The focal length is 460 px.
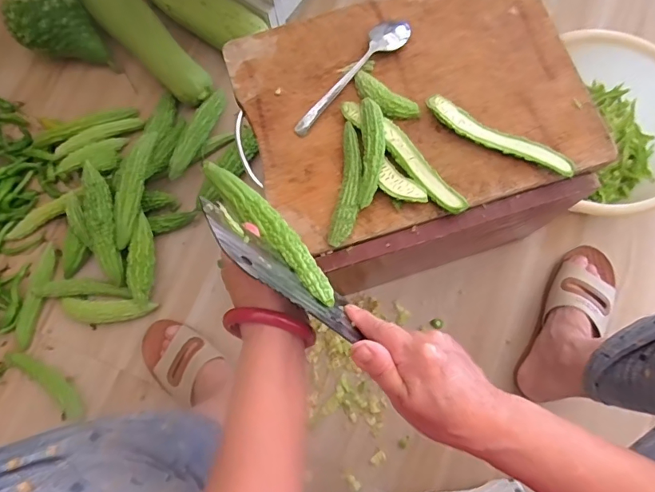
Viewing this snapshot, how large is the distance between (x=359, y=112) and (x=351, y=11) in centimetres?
14.4

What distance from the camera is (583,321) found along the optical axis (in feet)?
2.083

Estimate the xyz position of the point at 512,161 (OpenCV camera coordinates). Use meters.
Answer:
(0.208, -0.095, 0.518)

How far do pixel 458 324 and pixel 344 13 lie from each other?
47.8 cm

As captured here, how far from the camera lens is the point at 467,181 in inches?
20.41

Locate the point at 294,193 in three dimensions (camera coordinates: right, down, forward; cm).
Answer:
(-3.8, -6.0, 52.4)

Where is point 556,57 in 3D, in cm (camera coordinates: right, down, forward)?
(27.1, -22.4, 54.6)

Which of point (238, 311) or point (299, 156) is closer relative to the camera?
point (238, 311)

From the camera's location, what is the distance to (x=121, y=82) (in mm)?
851

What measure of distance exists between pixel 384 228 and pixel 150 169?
0.434 metres

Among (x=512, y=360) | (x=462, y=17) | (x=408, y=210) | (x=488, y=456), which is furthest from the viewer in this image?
(x=512, y=360)

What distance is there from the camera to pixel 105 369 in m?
0.726

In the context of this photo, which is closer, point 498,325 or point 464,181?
point 464,181

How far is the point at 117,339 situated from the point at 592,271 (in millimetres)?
749

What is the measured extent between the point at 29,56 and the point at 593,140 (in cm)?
95.9

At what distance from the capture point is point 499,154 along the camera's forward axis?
520 mm

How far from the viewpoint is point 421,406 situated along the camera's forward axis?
1.051 ft

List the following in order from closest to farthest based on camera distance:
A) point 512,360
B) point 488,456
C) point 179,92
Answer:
1. point 488,456
2. point 512,360
3. point 179,92

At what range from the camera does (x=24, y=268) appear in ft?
2.540

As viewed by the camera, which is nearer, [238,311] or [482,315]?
[238,311]

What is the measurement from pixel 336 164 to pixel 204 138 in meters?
0.332

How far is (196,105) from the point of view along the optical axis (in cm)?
81.6

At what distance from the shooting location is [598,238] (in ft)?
2.440
